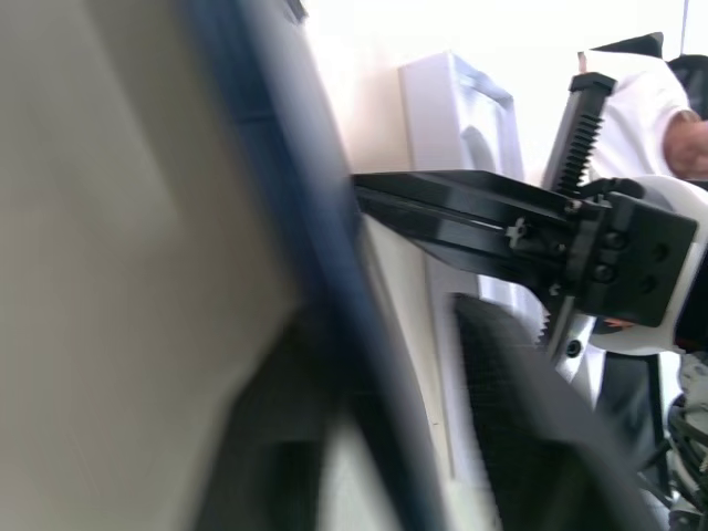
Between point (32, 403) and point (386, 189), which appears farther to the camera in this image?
point (386, 189)

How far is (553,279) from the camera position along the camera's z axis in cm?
13.9

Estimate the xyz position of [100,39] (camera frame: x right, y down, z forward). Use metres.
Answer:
(-0.046, -0.041, 0.078)

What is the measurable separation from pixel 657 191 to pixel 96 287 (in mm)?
157

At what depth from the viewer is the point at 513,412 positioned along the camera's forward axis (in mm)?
63

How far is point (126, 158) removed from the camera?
8.0 centimetres

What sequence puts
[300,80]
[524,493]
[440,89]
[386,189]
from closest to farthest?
[524,493] → [300,80] → [386,189] → [440,89]

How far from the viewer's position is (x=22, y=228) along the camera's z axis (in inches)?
2.62

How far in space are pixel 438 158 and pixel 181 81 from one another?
125 millimetres

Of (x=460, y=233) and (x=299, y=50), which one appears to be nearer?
(x=299, y=50)

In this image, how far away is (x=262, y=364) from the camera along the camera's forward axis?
7.1cm

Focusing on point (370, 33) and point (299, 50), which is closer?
point (299, 50)

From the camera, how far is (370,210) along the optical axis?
127 millimetres

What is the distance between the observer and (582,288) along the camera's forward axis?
0.132 meters

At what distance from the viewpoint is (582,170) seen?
0.507ft

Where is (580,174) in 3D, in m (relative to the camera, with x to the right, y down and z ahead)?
(0.081, -0.033, 0.155)

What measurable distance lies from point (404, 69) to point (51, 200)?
0.154 m

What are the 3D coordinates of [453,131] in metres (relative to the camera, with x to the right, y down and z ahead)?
(0.041, -0.057, 0.182)

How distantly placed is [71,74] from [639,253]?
0.488ft

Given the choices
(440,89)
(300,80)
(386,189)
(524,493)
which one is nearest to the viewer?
(524,493)

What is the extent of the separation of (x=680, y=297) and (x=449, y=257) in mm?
72

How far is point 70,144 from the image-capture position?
73 millimetres
